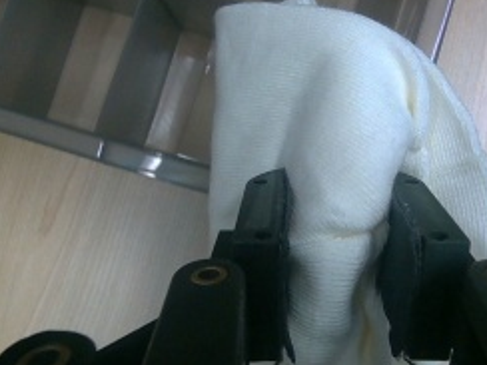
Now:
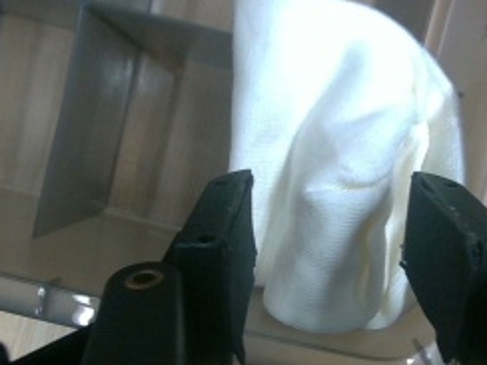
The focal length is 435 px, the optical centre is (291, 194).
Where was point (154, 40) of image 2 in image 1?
[192, 19]
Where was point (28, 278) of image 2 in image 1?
[96, 136]
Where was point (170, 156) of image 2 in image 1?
[196, 110]
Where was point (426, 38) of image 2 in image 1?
[395, 28]
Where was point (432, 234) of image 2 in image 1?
on the gripper
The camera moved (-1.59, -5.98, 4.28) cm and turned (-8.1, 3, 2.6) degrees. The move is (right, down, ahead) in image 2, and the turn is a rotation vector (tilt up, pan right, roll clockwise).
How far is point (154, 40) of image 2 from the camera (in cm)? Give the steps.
Same point in image 1: (192, 19)
Lens distortion: small
Corrected for the turn = (192, 19) rotated by (8.1, -3, -2.6) degrees = (150, -55)
Shift in y = -55 - 40 = -95 px
Pixels from centre = -55 - 194 = -249 px
Depth = (focal length * move down - pixels from centre * move ahead) / shift = (435 * (-5.98) - (-249) * 4.28) / (-95) = (-2601.3 - (-1065.72)) / (-95) = -1535.58 / (-95) = 16.2 cm
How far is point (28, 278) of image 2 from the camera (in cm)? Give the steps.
Same point in image 1: (96, 136)
Lens distortion: small
Corrected for the turn = (96, 136) rotated by (8.1, -3, -2.6) degrees = (58, 79)
Shift in y = 79 - 278 = -199 px
Pixels from centre = 79 - 194 = -115 px
Depth = (focal length * move down - pixels from centre * move ahead) / shift = (435 * (-5.98) - (-115) * 4.28) / (-199) = (-2601.3 - (-492.2)) / (-199) = -2109.1 / (-199) = 10.6 cm
